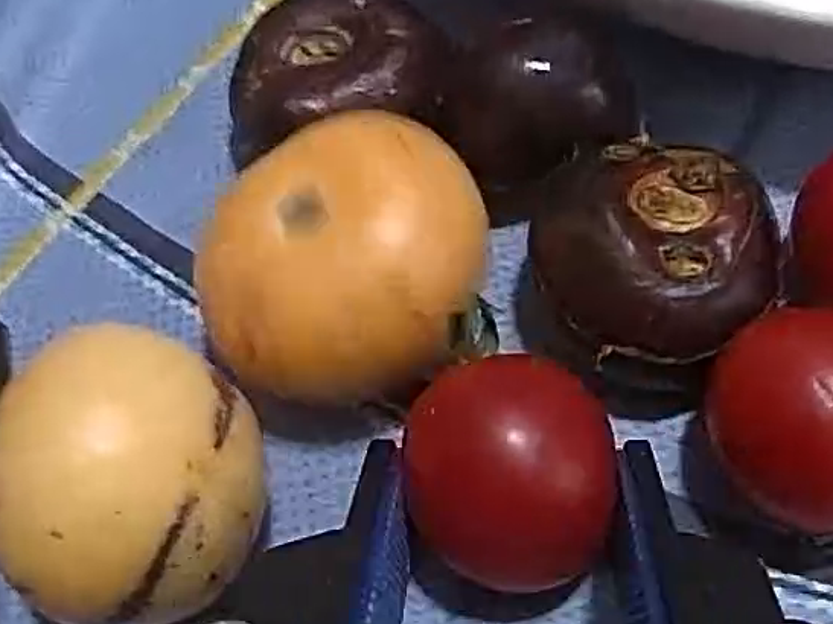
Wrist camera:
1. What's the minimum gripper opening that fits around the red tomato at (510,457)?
2.6 cm
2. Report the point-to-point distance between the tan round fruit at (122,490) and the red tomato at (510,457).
4.5 cm
